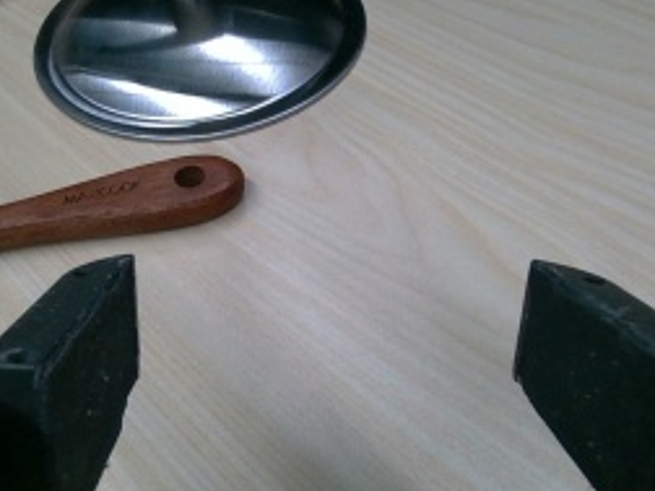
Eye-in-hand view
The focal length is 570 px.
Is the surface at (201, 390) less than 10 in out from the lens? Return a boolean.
True
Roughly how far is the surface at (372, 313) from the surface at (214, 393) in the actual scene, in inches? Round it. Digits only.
2
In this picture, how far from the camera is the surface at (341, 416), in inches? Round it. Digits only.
6
